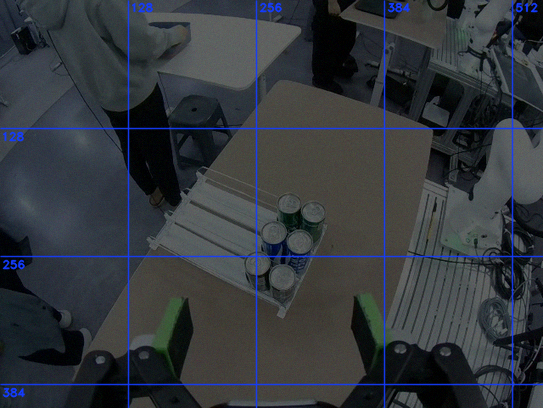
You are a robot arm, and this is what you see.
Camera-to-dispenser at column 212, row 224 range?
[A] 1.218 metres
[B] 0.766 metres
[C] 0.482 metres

B

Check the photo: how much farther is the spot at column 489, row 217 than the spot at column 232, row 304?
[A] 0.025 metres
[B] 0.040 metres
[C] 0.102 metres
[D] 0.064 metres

C

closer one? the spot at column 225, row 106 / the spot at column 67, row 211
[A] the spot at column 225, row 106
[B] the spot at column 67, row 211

B

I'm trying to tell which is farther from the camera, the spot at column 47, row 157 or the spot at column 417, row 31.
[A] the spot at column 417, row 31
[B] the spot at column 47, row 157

B

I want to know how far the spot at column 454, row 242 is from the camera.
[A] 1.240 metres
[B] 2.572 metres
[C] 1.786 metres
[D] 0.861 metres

D

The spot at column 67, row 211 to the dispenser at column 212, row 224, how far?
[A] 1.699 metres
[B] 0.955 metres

A

